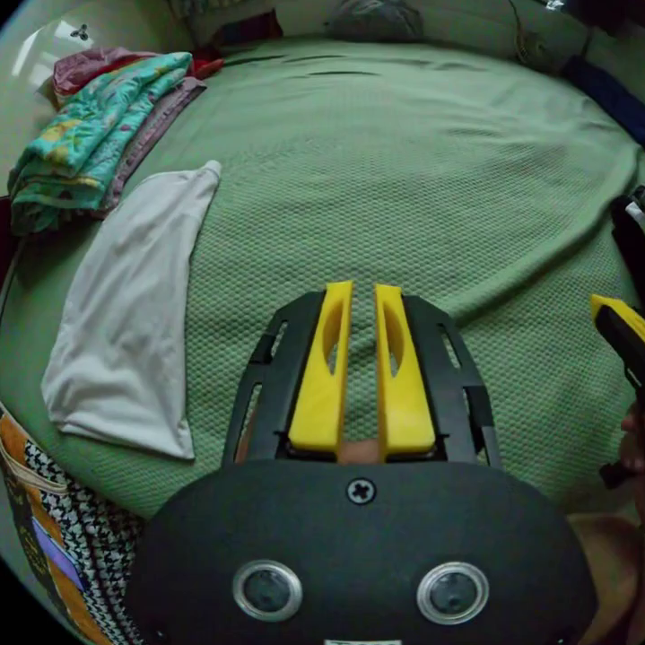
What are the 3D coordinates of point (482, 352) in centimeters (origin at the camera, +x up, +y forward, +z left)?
(-2.8, 18.4, -13.4)

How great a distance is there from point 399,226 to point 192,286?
21.1cm

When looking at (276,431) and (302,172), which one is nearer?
(276,431)

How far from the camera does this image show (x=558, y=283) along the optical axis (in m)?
0.183

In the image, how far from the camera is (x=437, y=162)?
250 mm

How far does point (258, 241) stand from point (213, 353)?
11.2cm

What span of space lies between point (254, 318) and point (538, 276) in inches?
10.98

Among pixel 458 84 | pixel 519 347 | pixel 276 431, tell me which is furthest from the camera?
pixel 458 84

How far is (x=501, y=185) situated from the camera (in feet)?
0.763

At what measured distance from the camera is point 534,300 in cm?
18.5

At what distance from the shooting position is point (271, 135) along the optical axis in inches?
12.20

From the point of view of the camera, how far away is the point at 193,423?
0.206 m

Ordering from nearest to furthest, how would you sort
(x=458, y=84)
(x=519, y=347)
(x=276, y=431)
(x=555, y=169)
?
(x=276, y=431) → (x=519, y=347) → (x=555, y=169) → (x=458, y=84)

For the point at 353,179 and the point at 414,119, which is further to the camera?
the point at 414,119

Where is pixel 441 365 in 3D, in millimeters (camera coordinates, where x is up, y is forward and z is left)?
(-15, 78, -40)

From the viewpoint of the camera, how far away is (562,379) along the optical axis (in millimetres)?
160

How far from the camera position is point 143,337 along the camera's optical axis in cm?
22.0

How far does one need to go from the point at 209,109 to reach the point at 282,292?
520mm

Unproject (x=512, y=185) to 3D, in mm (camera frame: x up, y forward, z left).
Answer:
(178, 232, -242)

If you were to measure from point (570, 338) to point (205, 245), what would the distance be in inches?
15.26

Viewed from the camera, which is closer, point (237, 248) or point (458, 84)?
point (237, 248)

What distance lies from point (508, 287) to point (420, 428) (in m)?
0.199

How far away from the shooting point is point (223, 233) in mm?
245
